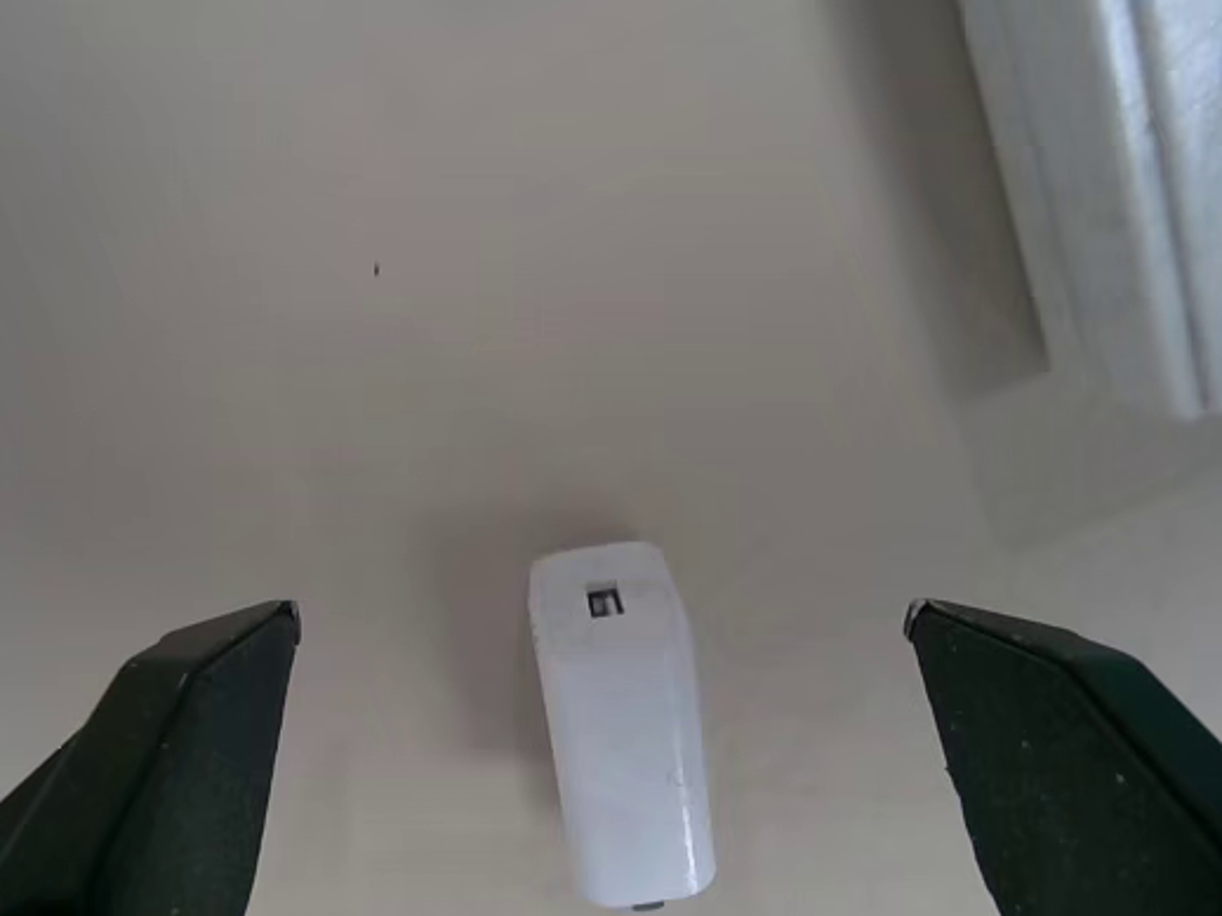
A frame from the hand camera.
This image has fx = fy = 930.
[request] Teleop here, how wide is the white charger at (625, 724) so I can set the jaws in millimeters? Reply in plain English.
[reply] Something like 22 millimetres.
[request] What's the distance between the white charger at (625, 724) and the power strip at (1114, 184) in millimeters? Reply in plain English.
[reply] Close to 93 millimetres.
[request] Give me a length estimate for the white charger at (625, 724). I need it in millimeters. Reply in plain English.
[reply] That's around 57 millimetres.
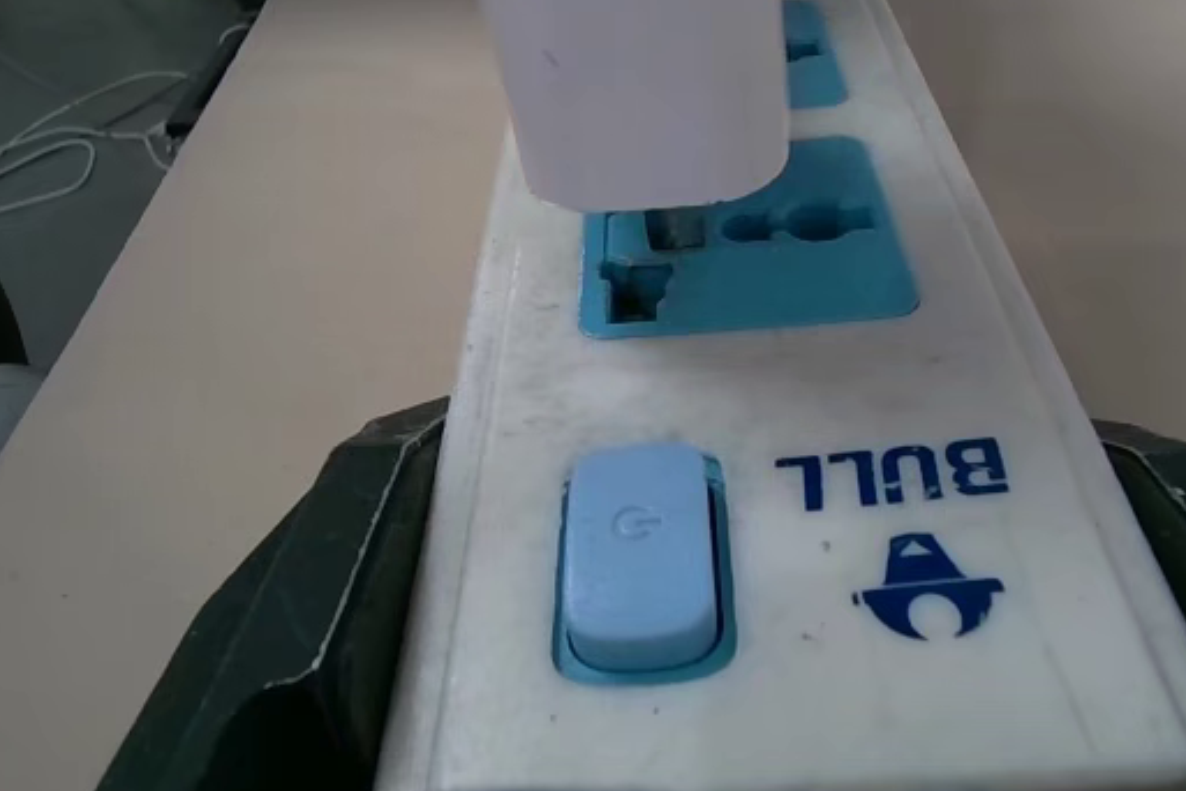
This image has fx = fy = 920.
[request] Teleop here, how wide is the switch at (636, 551) so I can set the jaws in millimeters? Reply in plain English.
[reply] Something like 11 millimetres.
[request] What's the distance between the switch at (636, 551) and the strip at (967, 371) in millimeters? Reply in plain English.
[reply] Close to 33 millimetres.
